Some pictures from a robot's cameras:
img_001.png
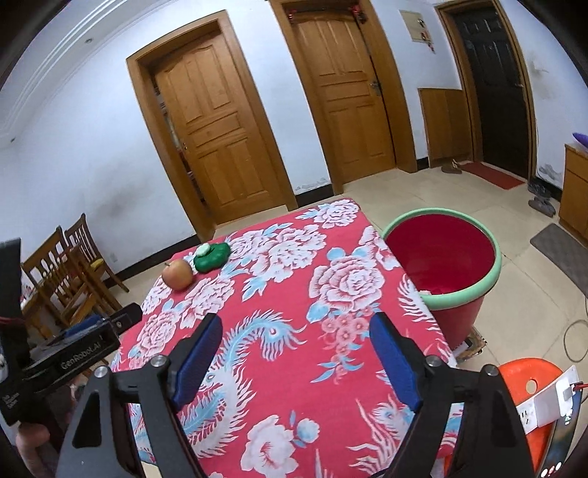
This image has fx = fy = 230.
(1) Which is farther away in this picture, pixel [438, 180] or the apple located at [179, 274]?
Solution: The more distant is pixel [438, 180].
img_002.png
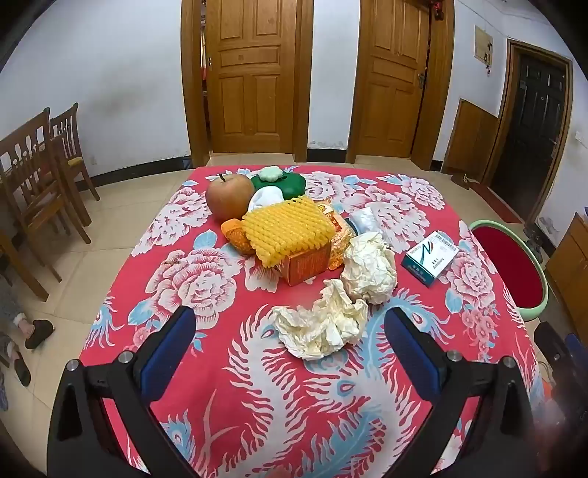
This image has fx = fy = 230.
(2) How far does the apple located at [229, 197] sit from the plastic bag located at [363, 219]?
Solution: It comes to 0.18 m.
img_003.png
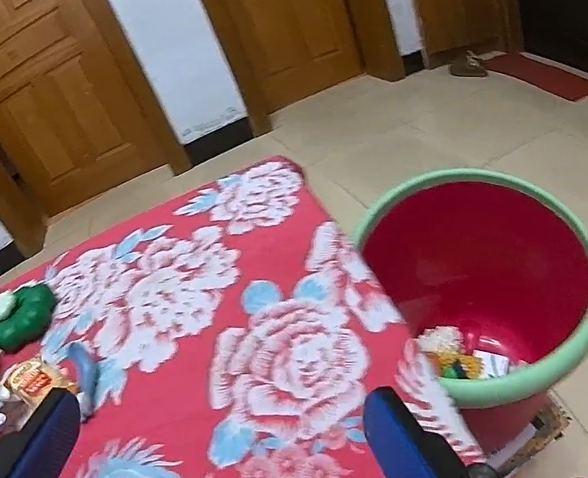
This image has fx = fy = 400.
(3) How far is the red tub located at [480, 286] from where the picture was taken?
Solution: Looks like 0.47 m.
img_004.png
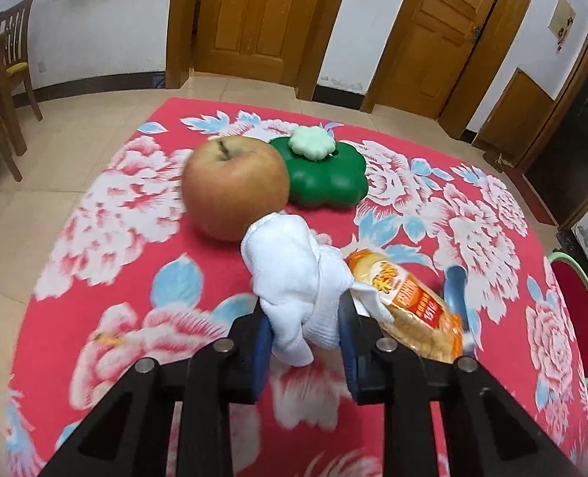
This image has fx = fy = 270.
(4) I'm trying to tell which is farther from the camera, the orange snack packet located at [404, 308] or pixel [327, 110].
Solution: Probably pixel [327, 110].
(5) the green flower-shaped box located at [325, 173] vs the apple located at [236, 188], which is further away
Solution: The green flower-shaped box.
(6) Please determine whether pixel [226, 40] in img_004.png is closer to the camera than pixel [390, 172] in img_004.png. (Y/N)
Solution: N
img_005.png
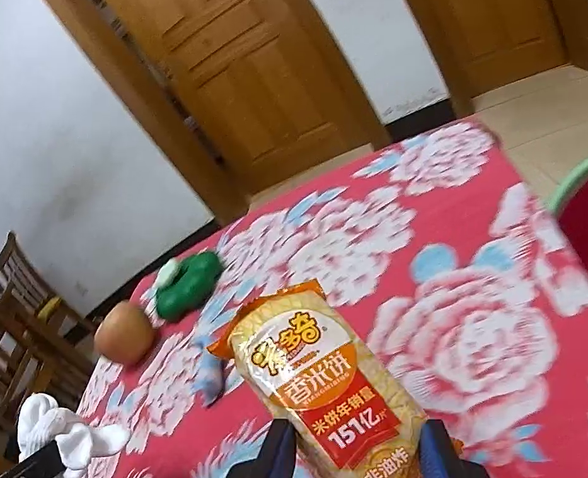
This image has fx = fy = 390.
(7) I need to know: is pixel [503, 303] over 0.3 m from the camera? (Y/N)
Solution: N
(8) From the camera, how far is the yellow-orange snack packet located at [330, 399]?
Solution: I'd say 0.11 m.
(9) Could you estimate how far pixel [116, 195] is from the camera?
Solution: It's 2.01 m away.
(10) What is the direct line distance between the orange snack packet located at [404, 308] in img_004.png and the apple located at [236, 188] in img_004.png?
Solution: Around 0.11 m.
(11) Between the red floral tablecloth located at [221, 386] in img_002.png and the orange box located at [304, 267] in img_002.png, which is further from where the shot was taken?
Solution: I think the orange box.
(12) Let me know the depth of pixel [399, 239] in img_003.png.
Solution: It's 0.42 m away.
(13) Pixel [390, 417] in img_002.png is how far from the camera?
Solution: The depth is 0.13 m.
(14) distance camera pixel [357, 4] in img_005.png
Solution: Roughly 1.50 m.
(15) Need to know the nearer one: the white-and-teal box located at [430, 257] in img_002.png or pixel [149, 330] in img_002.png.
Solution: Closer: pixel [149, 330] in img_002.png
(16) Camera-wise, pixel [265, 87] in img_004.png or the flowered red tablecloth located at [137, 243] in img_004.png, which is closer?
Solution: Looks like the flowered red tablecloth located at [137, 243] in img_004.png.
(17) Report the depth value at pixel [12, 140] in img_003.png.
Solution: Pixel [12, 140] in img_003.png sits about 1.73 m away.
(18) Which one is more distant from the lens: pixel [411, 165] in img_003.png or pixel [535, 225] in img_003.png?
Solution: I think pixel [411, 165] in img_003.png.
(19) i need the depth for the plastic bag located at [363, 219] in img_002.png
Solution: Maybe 0.28 m.
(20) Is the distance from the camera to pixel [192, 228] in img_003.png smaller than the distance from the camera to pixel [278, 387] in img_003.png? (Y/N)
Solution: N
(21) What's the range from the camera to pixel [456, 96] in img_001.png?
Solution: The camera is 1.51 m from pixel [456, 96] in img_001.png.
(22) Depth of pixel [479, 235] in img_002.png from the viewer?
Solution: The camera is 0.37 m from pixel [479, 235] in img_002.png.
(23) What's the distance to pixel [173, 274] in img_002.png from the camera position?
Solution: The depth is 0.24 m.
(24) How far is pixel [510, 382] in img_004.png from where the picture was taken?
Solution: Maybe 0.14 m.
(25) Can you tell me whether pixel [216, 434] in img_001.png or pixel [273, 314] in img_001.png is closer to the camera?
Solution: Pixel [216, 434] in img_001.png, by the look of it.
